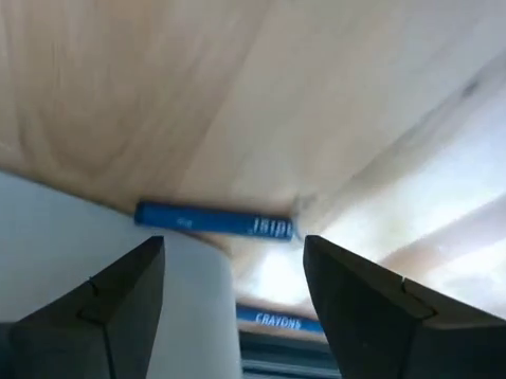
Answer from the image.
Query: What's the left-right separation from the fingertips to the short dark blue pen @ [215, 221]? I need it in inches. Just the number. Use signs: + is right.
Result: -0.3
